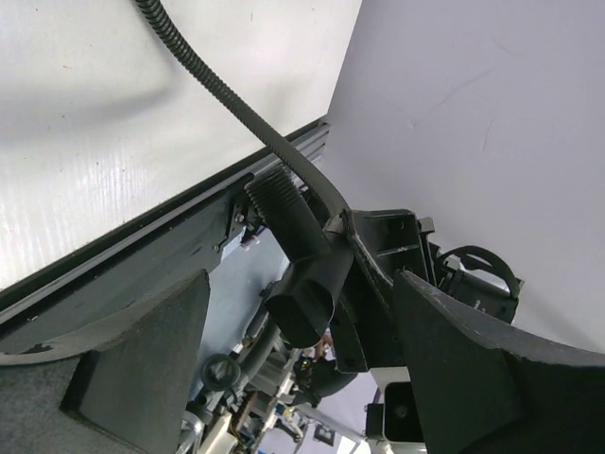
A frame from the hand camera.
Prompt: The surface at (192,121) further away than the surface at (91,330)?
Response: Yes.

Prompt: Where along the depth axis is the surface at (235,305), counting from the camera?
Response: 76.6 cm.

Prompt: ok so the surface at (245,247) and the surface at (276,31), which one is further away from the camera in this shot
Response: The surface at (245,247).

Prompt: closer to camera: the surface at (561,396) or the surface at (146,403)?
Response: The surface at (561,396).

